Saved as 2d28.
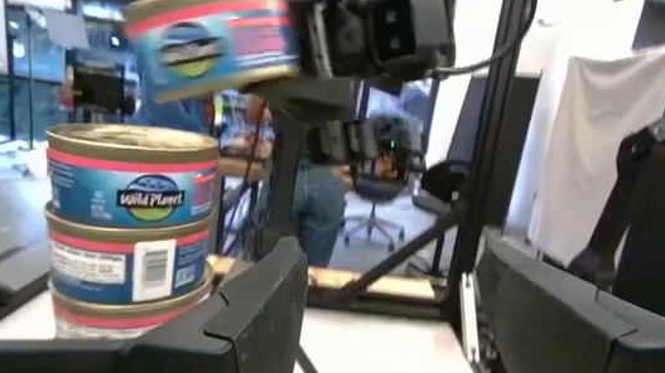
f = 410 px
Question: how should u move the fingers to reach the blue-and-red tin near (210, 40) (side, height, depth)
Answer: I'd say 3.7 inches to the left, 2.2 inches up and 5.9 inches forward.

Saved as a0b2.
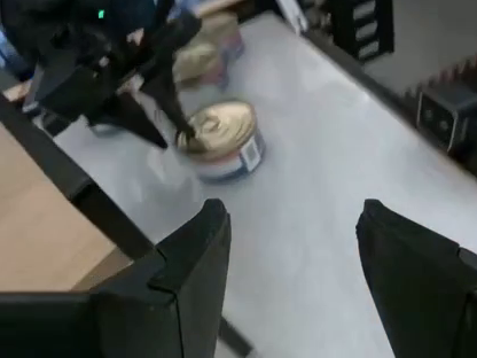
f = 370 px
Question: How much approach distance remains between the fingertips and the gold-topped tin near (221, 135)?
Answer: 10.2 inches along the approach axis.

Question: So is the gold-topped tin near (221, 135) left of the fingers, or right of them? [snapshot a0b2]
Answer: Looks like left.

